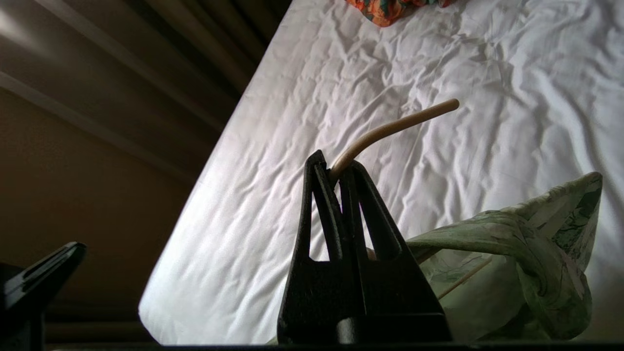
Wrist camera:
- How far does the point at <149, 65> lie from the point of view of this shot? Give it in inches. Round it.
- 57 in.
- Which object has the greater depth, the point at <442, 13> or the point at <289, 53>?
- The point at <289, 53>.
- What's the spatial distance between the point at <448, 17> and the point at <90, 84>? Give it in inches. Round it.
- 55 in.
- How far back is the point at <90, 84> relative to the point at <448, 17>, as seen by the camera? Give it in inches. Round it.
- 25 in.
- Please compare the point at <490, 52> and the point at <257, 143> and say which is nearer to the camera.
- The point at <490, 52>.
